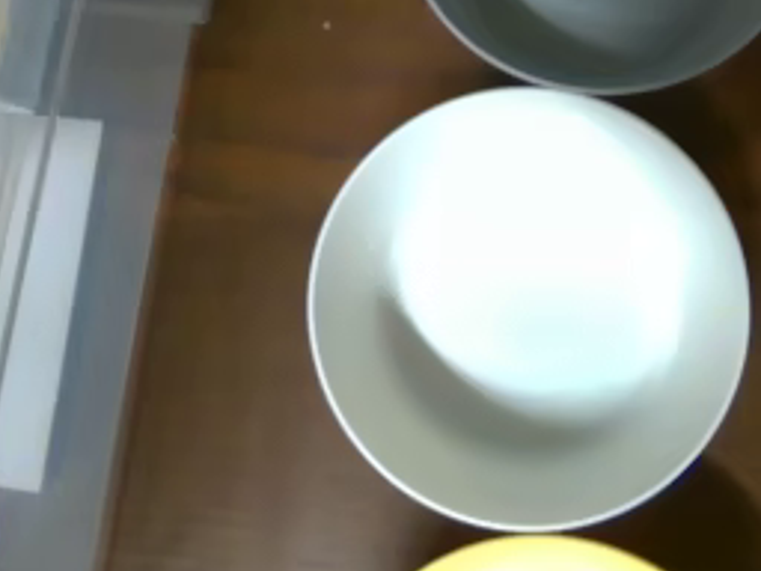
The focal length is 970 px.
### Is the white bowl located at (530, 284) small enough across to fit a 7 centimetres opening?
nope

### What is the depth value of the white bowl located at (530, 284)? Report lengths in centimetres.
~30.4 centimetres

